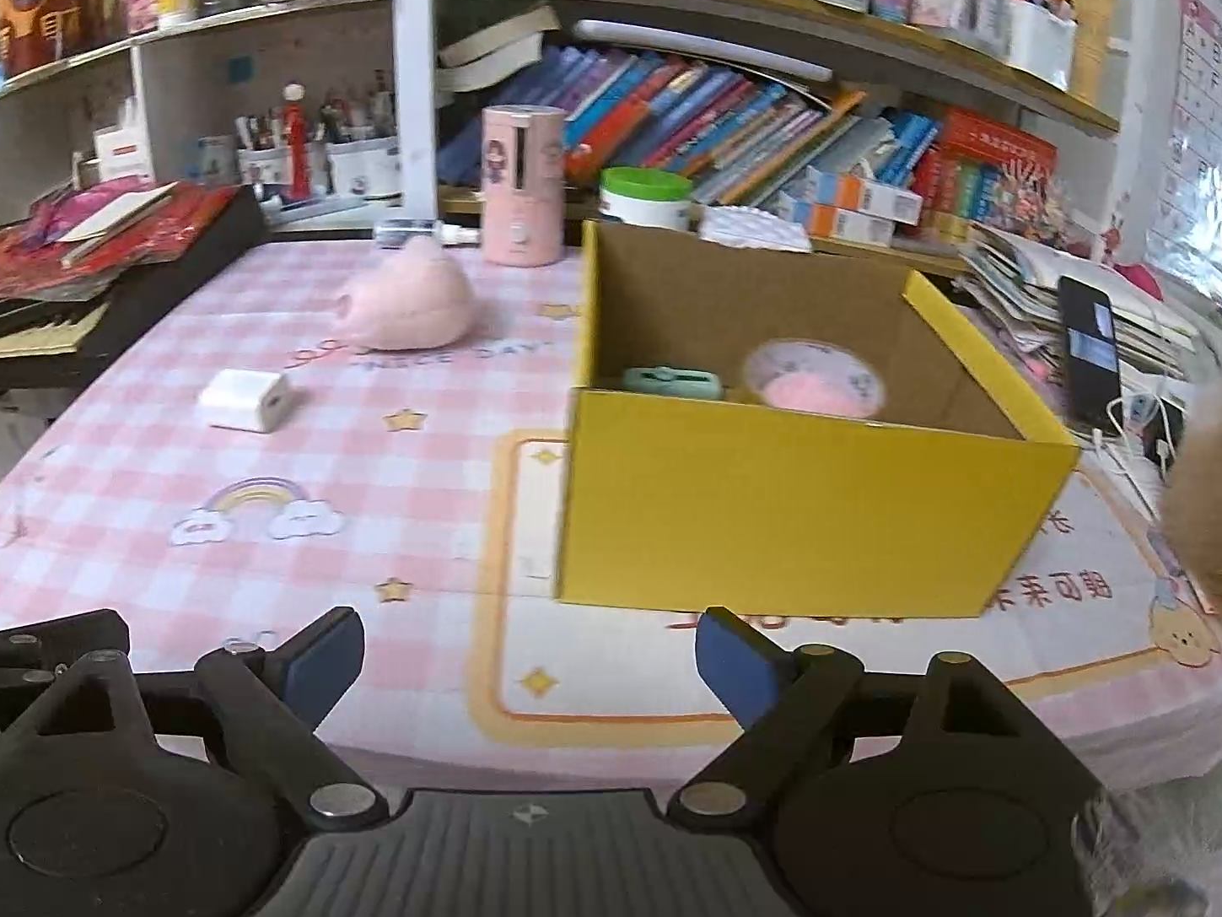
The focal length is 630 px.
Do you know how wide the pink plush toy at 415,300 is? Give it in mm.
99 mm
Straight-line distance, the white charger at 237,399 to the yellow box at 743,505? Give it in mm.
311 mm
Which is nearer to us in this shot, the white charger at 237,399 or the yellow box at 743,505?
The yellow box
